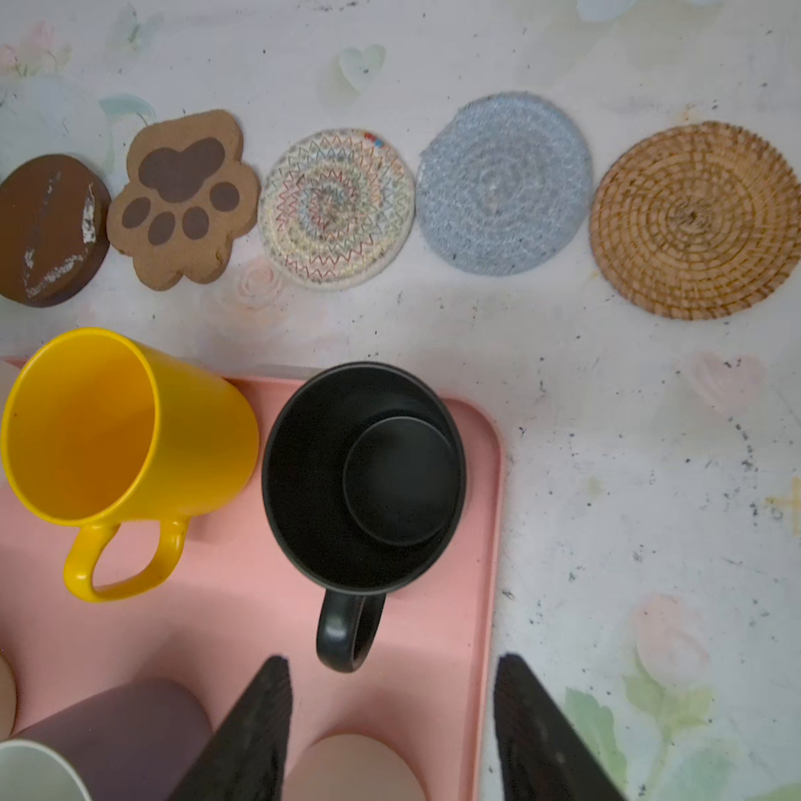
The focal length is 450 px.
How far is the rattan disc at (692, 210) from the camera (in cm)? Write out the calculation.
Actual size ≈ 10.7 cm
Edge pixels: (656, 134), (740, 310)
Apparent size = √((740 - 656)² + (310 - 134)²) = 195 px
Depth = focal length × actual size / apparent size = 450 × 10.7 / 195 = 24.7 cm
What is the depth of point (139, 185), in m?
0.325
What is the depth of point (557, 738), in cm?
6.9
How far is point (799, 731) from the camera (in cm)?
21.4
